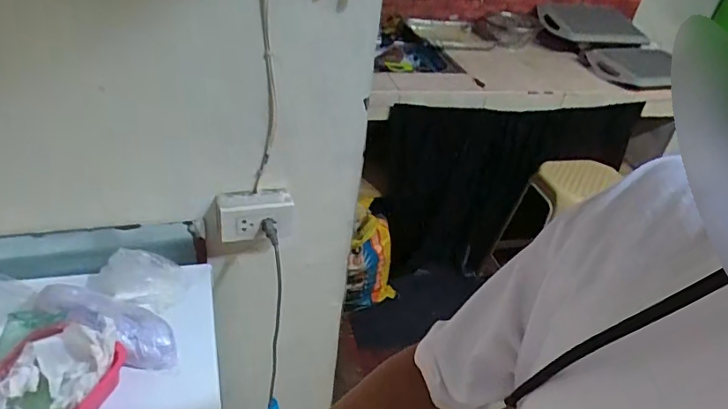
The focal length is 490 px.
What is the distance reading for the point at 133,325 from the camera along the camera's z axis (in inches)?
25.85

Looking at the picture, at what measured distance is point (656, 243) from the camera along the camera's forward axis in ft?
0.80

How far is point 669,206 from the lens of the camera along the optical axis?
0.820 feet

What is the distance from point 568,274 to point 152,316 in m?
0.58

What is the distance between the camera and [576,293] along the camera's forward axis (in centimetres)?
27.7

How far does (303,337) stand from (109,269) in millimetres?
458

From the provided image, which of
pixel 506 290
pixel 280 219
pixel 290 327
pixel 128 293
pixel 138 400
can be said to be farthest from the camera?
pixel 290 327

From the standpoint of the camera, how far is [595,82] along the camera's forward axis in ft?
5.57

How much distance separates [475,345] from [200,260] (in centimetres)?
65.0

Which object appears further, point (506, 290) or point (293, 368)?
point (293, 368)

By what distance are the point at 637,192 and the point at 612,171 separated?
1670mm

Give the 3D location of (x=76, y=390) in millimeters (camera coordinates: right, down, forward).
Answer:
(-336, 217, 570)

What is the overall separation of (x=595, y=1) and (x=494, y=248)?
3.323 feet

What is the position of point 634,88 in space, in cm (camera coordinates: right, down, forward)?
(94.2, -40.4, 170.7)

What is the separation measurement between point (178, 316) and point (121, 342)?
0.364 feet

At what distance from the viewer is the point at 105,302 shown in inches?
26.35

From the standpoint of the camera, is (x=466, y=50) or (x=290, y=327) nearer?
(x=290, y=327)

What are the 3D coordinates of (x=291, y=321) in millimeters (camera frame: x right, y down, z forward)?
(-154, 247, 1033)

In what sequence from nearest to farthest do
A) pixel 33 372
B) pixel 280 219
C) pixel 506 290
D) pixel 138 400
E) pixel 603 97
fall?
pixel 506 290, pixel 33 372, pixel 138 400, pixel 280 219, pixel 603 97

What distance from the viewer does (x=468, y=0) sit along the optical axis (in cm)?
184.1

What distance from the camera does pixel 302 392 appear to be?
114.7 cm

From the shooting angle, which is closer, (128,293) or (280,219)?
(128,293)

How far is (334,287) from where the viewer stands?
1.05 m
